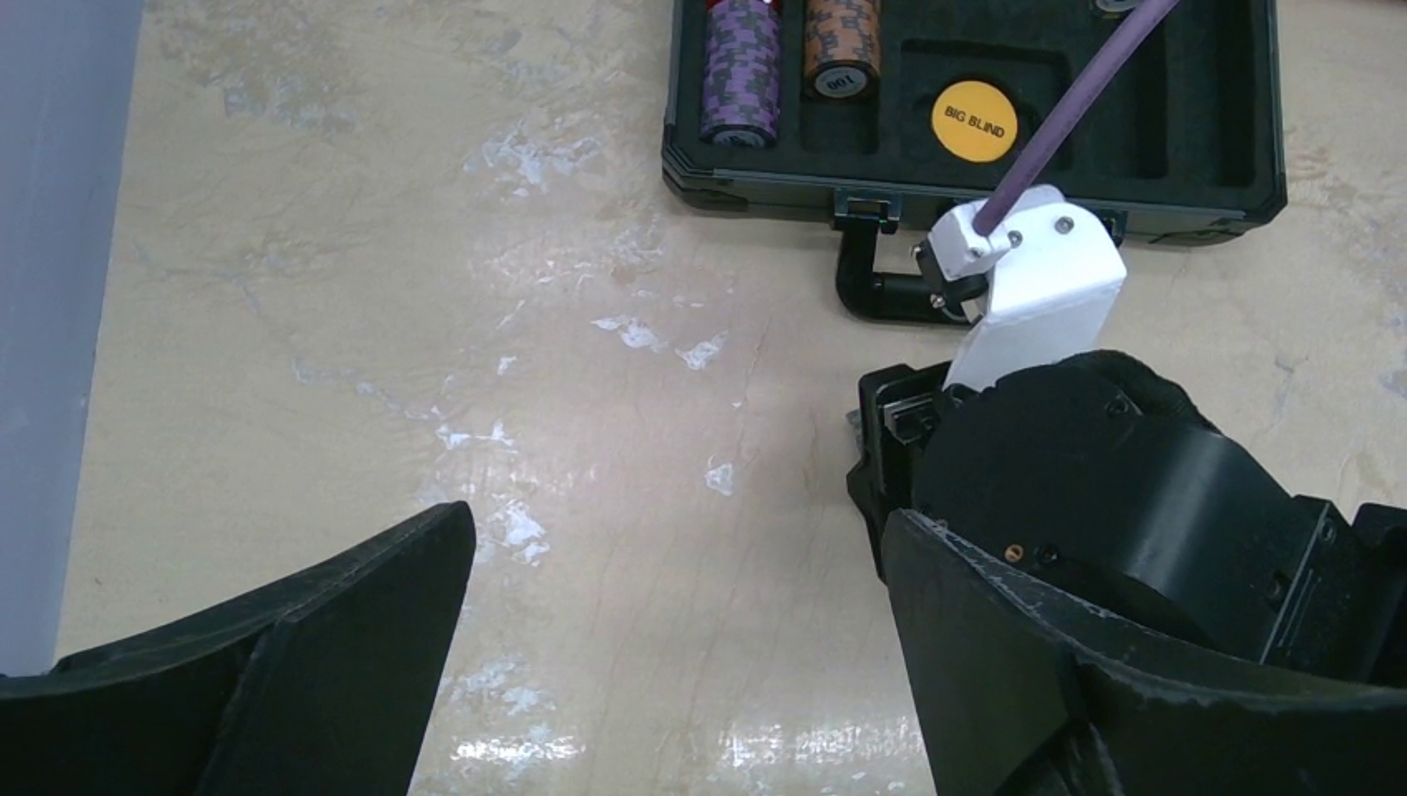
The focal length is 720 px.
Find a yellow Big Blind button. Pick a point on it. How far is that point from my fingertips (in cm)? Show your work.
Where the fingertips would meet: at (677, 520), depth ≈ 14.8 cm
Yellow Big Blind button: at (974, 115), depth ≈ 39.0 cm
Ahead = object depth − fingertip depth = 39.0 − 14.8 = 24.2 cm
Right of the fingertips ≈ 15.1 cm
Down from the fingertips ≈ -18.1 cm
Total distance = √(ahead² + right² + down²) = √(24.2² + 15.1² + (-18.1)²) = 33.8 cm
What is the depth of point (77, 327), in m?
0.381
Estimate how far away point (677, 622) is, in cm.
38.3
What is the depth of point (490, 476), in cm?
38.6
